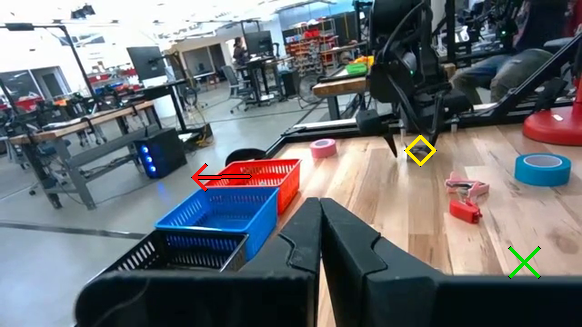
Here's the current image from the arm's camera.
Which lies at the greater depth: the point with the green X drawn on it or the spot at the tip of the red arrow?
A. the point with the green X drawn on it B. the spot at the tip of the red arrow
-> B.
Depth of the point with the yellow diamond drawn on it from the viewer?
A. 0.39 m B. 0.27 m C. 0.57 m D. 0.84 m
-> C.
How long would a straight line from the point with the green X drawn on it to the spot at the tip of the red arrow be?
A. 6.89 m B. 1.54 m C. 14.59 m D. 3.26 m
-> D.
